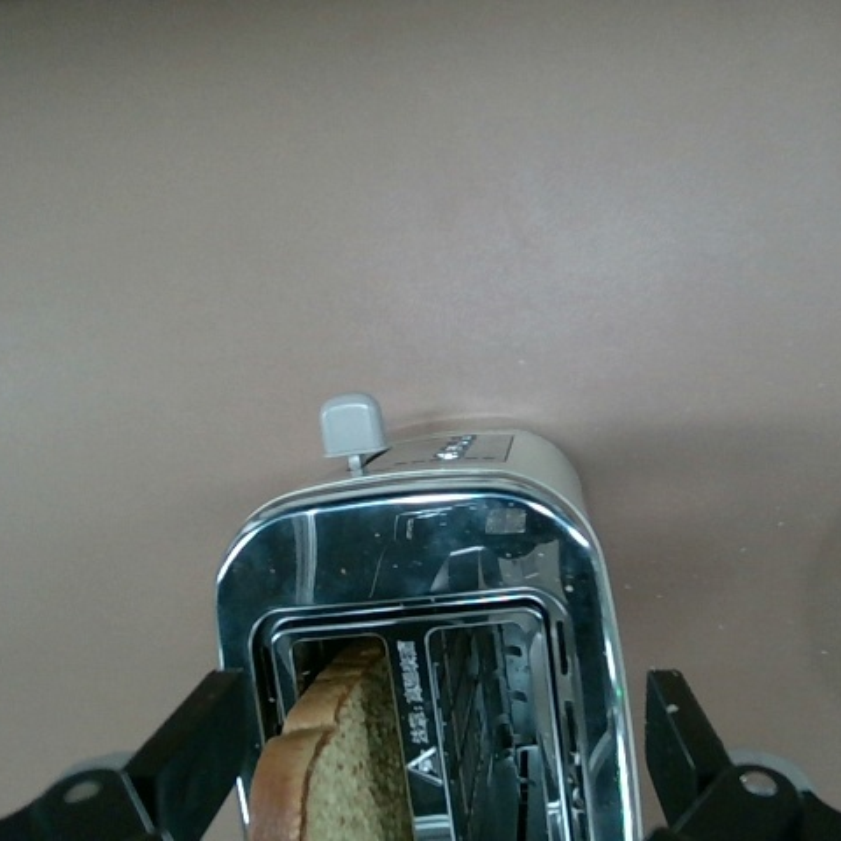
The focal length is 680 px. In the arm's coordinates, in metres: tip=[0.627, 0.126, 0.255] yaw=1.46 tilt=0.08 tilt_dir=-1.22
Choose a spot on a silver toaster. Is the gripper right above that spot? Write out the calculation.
Silver toaster: pixel (447, 547)
Spot straight below the gripper: (478, 575)
Error right in the image ≈ -0.010 m
Error up in the image ≈ 0.010 m
Image right, in the arm's axes = (cos(yaw), sin(yaw)) = (cos(1.46), sin(1.46)) = (0.111, 0.994)
Image up, in the arm's axes = (-sin(yaw), cos(yaw)) = (-0.994, 0.111)
Move = error right × image right + error up × image up = -0.010 × (0.111, 0.994) + 0.010 × (-0.994, 0.111) = (-0.011, -0.009) m
New position = tip + move = (0.627, 0.126) + (-0.011, -0.009) = (0.616, 0.117) m
Length of the move = √((-0.011)² + (-0.009)²) = 0.014 m
Lined up (within 0.02 m)? 0.014 < 0.02, so yes
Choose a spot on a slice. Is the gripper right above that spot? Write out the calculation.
Slice: pixel (328, 784)
Spot straight below the gripper: (478, 575)
Error right in the image ≈ -0.051 m
Error up in the image ≈ -0.067 m
Image right, in the arm's axes = (cos(yaw), sin(yaw)) = (cos(1.46), sin(1.46)) = (0.111, 0.994)
Image up, in the arm's axes = (-sin(yaw), cos(yaw)) = (-0.994, 0.111)
Move = error right × image right + error up × image up = -0.051 × (0.111, 0.994) + (-0.067) × (-0.994, 0.111) = (0.061, -0.058) m
New position = tip + move = (0.627, 0.126) + (0.061, -0.058) = (0.688, 0.068) m
Length of the move = √(0.061² + (-0.058)²) = 0.084 m
Lined up (within 0.02 m)? 0.084 ≥ 0.02, so no
